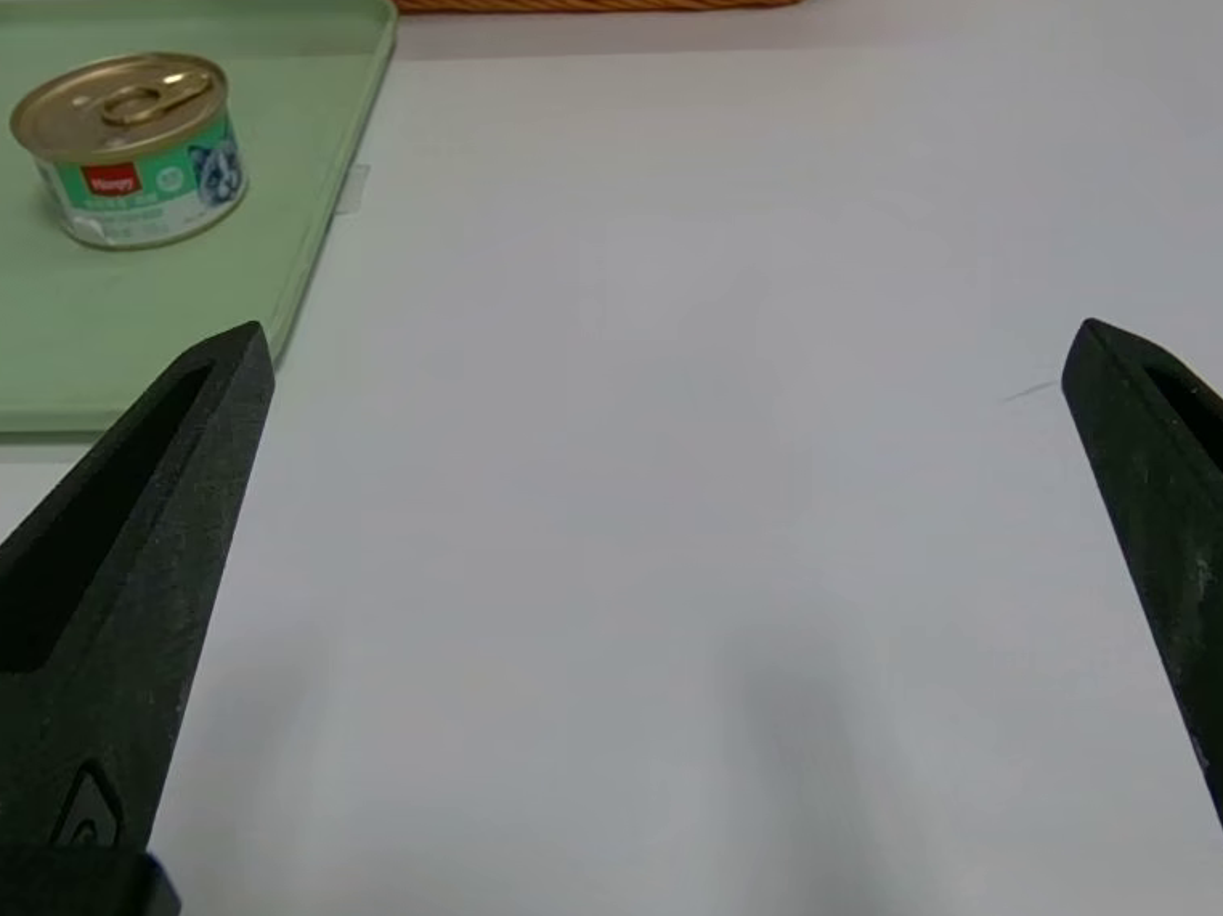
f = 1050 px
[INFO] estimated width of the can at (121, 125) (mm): 56
